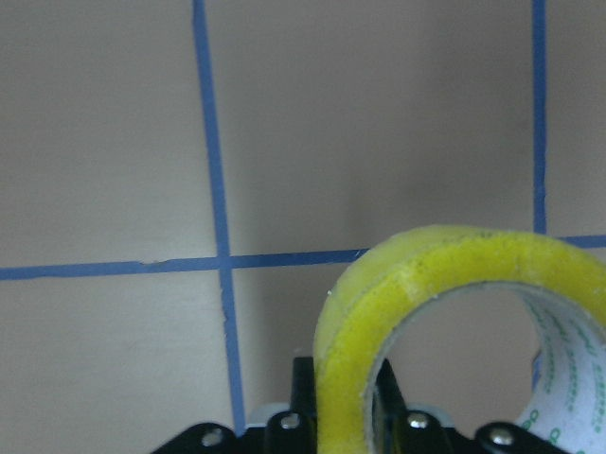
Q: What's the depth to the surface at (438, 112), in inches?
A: about 12.6 inches
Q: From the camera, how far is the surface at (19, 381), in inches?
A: about 13.3 inches
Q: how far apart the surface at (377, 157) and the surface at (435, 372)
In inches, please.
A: about 6.8 inches
